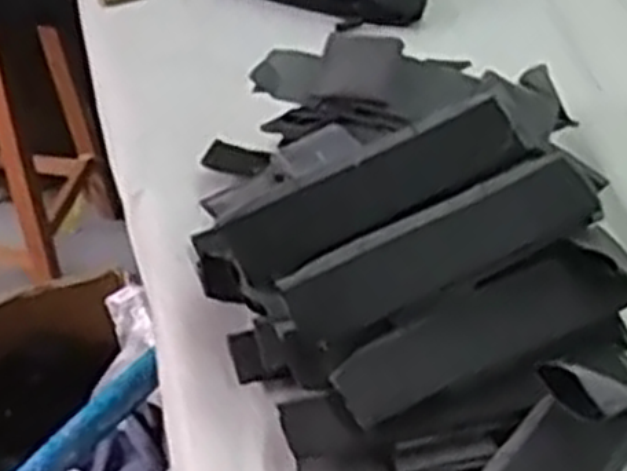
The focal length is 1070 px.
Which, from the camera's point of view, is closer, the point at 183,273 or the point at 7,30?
the point at 183,273

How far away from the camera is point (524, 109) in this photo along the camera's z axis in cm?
65.7

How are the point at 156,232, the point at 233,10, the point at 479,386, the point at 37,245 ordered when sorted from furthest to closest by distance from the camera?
the point at 37,245 → the point at 233,10 → the point at 156,232 → the point at 479,386

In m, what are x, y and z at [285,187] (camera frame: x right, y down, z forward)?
(-0.016, -0.027, 0.615)

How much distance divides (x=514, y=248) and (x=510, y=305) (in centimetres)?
3.4

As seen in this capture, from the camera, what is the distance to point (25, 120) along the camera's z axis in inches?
65.19

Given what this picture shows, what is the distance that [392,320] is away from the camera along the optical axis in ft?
1.88

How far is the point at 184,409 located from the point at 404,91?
23.9 cm

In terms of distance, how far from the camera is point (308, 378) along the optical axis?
560 mm

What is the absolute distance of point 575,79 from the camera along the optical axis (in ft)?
2.73

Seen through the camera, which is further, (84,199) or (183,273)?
(84,199)

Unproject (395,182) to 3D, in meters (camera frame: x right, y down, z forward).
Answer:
(0.047, -0.031, 0.621)

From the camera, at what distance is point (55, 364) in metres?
1.37

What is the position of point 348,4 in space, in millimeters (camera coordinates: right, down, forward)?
(30, -200, 927)

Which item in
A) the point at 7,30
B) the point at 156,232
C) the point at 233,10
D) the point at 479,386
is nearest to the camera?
the point at 479,386

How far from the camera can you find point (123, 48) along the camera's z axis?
35.79 inches

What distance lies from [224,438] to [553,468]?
175 millimetres

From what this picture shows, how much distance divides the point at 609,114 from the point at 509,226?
0.808 feet

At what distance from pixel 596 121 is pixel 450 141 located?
0.20m

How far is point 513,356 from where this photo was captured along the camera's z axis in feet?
1.86

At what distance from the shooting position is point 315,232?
0.60 meters

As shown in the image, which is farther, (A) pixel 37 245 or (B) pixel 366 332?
(A) pixel 37 245

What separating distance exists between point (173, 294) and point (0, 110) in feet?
3.46
